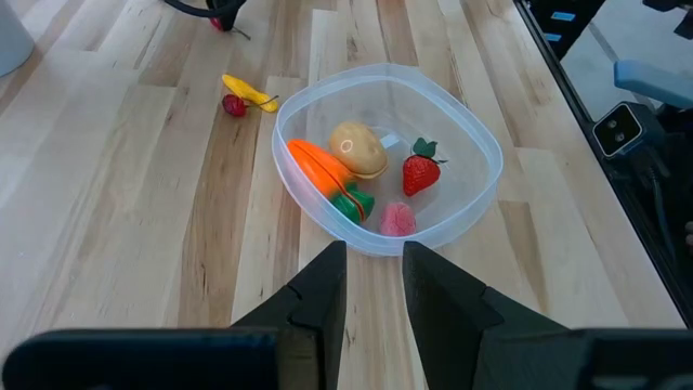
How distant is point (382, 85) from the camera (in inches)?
13.46

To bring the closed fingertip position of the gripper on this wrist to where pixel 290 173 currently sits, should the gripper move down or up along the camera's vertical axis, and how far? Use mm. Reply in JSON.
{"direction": "up", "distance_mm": 38}

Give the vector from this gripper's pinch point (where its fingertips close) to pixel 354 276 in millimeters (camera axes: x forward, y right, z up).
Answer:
(160, -6, -41)

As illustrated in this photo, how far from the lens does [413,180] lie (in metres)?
0.295

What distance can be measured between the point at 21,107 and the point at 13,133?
0.032 m

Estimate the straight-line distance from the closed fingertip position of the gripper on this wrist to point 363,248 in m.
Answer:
0.155

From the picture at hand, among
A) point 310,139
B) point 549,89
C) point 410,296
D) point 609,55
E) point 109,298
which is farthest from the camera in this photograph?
point 609,55

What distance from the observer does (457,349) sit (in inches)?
2.67

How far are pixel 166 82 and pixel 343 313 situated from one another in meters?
0.355

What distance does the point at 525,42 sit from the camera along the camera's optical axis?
0.491m

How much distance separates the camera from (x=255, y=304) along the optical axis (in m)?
0.251

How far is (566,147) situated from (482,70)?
13.9 cm

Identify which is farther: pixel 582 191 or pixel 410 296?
pixel 582 191

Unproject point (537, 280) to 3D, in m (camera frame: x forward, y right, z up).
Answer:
(0.289, 0.156, -0.068)

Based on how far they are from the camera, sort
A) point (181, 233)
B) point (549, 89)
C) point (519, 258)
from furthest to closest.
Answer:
point (549, 89) → point (519, 258) → point (181, 233)

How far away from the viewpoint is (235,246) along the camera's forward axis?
27.2 cm

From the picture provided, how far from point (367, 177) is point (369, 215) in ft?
0.113

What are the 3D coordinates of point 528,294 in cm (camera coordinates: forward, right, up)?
(28.1, 14.5, -7.7)

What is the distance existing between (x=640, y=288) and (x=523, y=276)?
10.6cm

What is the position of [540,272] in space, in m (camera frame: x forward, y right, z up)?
(0.293, 0.161, -0.062)

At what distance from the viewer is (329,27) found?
0.448 metres

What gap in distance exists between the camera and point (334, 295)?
72 millimetres

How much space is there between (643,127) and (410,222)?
0.838 ft

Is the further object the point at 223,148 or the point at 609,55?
the point at 609,55

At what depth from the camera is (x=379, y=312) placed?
0.258 m

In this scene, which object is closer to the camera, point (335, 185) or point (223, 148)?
point (335, 185)

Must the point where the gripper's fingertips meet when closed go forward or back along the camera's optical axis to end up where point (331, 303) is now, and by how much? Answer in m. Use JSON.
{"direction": "back", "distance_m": 0.039}
